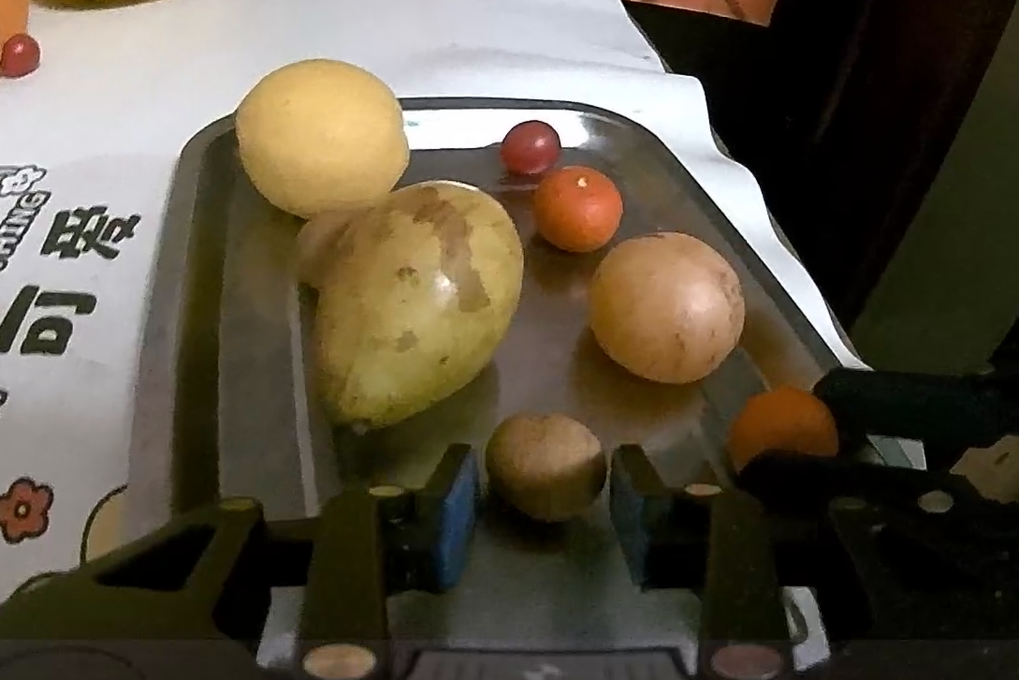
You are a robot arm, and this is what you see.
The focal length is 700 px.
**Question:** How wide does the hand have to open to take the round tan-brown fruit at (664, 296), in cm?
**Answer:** Around 4.6 cm across.

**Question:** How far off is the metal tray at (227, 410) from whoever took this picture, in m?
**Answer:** Looks like 0.174 m.

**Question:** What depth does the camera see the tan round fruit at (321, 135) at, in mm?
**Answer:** 217 mm.

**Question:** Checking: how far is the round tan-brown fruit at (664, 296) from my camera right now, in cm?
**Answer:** Around 19.6 cm.

